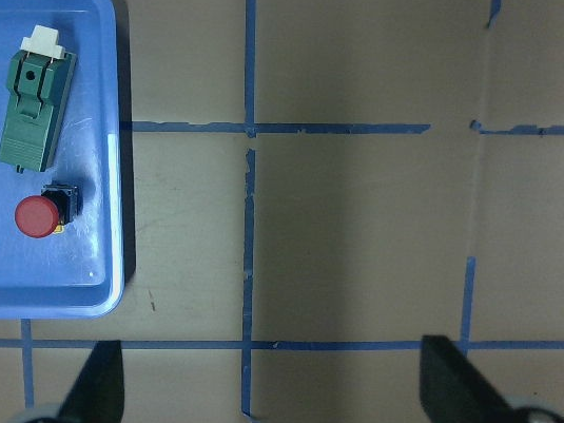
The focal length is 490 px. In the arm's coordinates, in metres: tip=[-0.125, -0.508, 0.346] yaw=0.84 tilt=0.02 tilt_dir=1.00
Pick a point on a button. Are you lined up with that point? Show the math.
Button: pixel (38, 218)
Going straight down, the gripper lands at: (238, 191)
Gap right in the image ≈ -0.180 m
Gap up in the image ≈ -0.009 m
Image right, in the arm's axes = (cos(yaw), sin(yaw)) = (cos(0.84), sin(0.84)) = (0.667, 0.745)
Image up, in the arm's axes = (-sin(yaw), cos(yaw)) = (-0.745, 0.667)
Move = gap right × image right + gap up × image up = -0.180 × (0.667, 0.745) + (-0.009) × (-0.745, 0.667) = (-0.113, -0.140) m
Goal = tip + move = (-0.125, -0.508) + (-0.113, -0.140) = (-0.238, -0.648) m
Distance to move = √((-0.113)² + (-0.140)²) = 0.180 m
Lined up (within 0.02 m)? 0.180 ≥ 0.02, so no
